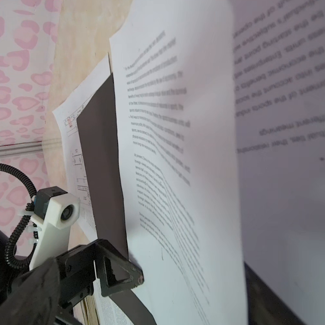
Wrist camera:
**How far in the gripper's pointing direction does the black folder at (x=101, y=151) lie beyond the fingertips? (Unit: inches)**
8.8

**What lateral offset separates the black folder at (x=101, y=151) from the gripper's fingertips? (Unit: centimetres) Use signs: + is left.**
5.6

